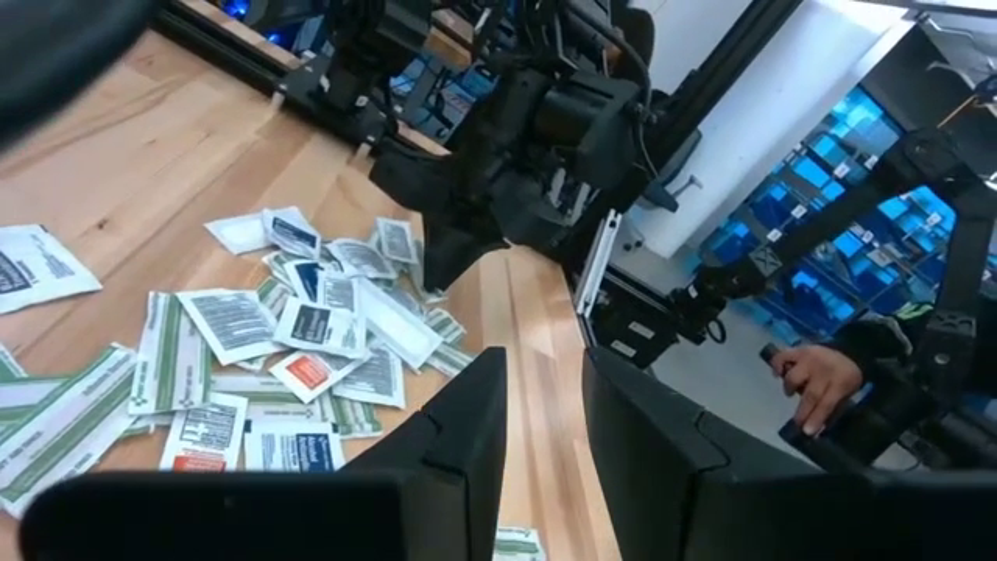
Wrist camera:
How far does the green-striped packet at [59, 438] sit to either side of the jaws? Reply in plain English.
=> That's 19.4 cm left.
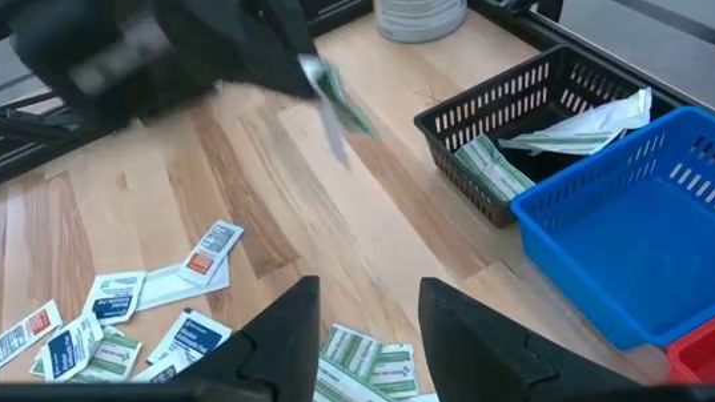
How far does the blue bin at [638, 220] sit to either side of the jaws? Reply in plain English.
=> That's 21.3 cm right.
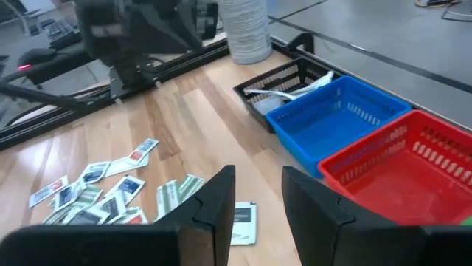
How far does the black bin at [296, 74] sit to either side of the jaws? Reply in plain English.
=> That's 10.4 cm right.
